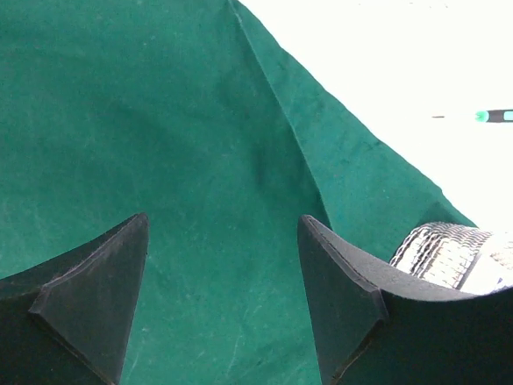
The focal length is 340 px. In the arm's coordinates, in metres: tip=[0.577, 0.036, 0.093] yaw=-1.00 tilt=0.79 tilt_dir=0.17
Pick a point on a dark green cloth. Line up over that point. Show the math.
Dark green cloth: pixel (123, 90)
Spot straight below the gripper: (186, 192)
Gap right in the image ≈ -0.034 m
Gap up in the image ≈ 0.061 m
Image right, in the arm's axes = (cos(yaw), sin(yaw)) = (cos(-1.00), sin(-1.00)) = (0.540, -0.841)
Image up, in the arm's axes = (-sin(yaw), cos(yaw)) = (0.841, 0.540)
Move = gap right * image right + gap up * image up = -0.034 * (0.540, -0.841) + 0.061 * (0.841, 0.540) = (0.033, 0.062) m
New position = tip + move = (0.577, 0.036) + (0.033, 0.062) = (0.610, 0.098) m
Length of the move = sqrt(0.033^2 + 0.062^2) = 0.070 m
Lined up to begin with (within 0.02 m)? 0.070 >= 0.02, so no
